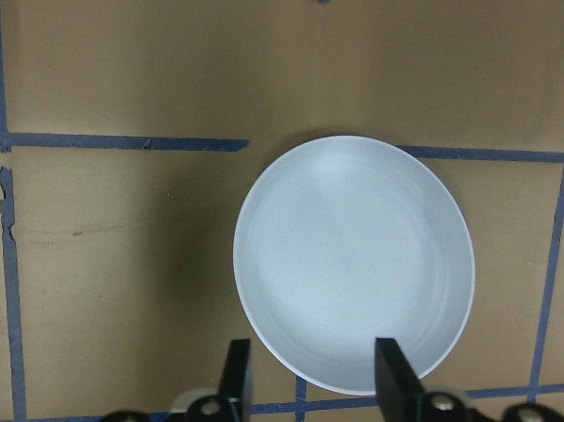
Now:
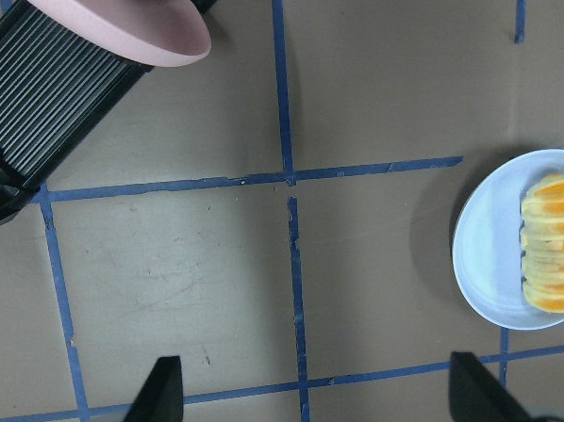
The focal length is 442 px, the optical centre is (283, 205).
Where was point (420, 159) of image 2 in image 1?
[189, 137]
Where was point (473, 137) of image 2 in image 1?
[263, 117]
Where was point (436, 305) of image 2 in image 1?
[212, 333]
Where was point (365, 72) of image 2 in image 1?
[110, 7]
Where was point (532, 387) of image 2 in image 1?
out of view
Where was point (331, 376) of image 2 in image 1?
[62, 416]
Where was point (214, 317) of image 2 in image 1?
out of view
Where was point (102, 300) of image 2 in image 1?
out of view
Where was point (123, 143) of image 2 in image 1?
out of view
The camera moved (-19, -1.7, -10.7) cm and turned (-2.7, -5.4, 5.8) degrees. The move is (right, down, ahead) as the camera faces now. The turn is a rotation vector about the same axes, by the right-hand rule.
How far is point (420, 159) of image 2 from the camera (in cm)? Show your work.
Match in image 1: (189, 137)
Lens distortion: small
With the camera's turn undone = (189, 137) rotated by (2.7, 5.4, -5.8) degrees = (224, 125)
Shift in x = 224 - 420 = -196 px
Pixels from centre = 224 - 283 = -59 px
Depth = (focal length * move right - pixels from centre * move ahead) / shift = (442 * (-19) - (-59) * (-10.7)) / (-196) = (-8398 - 631.3) / (-196) = -9029.3 / (-196) = 46.1 cm
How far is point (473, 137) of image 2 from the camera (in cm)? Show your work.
Match in image 1: (263, 117)
Lens distortion: small
With the camera's turn undone = (263, 117) rotated by (2.7, 5.4, -5.8) degrees = (295, 96)
Shift in x = 295 - 473 = -178 px
Pixels from centre = 295 - 283 = 12 px
Depth = (focal length * move right - pixels from centre * move ahead) / shift = (442 * (-19) - 12 * (-10.7)) / (-178) = (-8398 - (-128.4)) / (-178) = -8269.6 / (-178) = 46.5 cm
